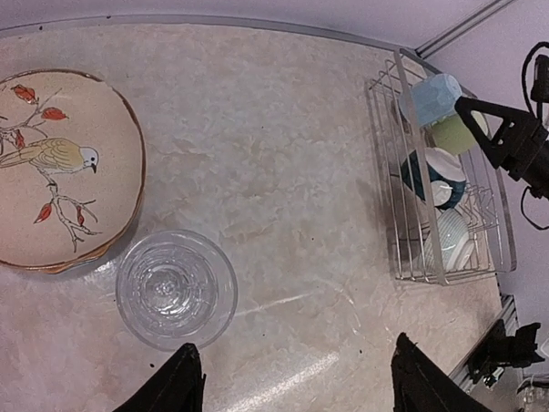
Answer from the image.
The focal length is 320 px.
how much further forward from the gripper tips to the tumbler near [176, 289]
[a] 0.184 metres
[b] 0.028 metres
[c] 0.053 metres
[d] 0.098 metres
a
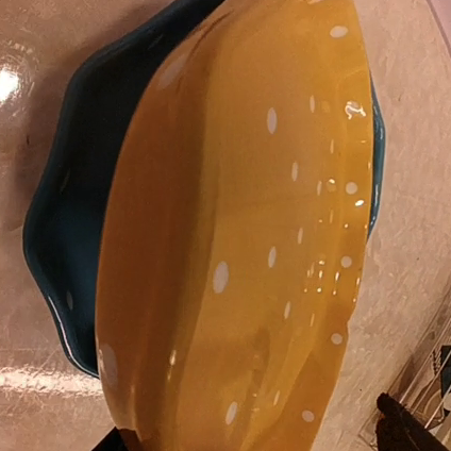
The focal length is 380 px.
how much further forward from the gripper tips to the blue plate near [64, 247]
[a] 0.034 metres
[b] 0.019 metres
a
